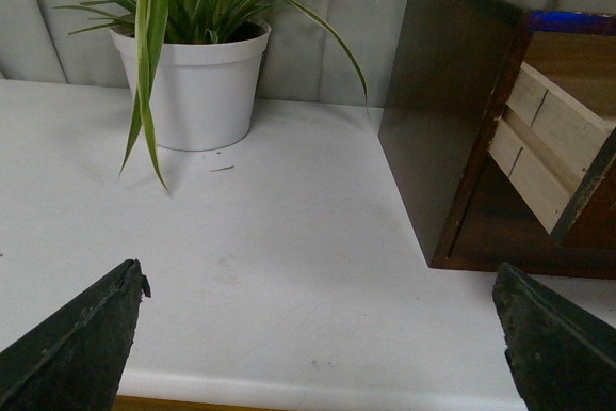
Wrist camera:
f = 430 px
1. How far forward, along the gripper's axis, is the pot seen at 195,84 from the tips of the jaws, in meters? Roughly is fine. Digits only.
0.37
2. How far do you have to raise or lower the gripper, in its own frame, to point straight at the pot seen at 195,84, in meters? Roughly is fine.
0.05 down
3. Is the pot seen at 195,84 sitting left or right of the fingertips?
left
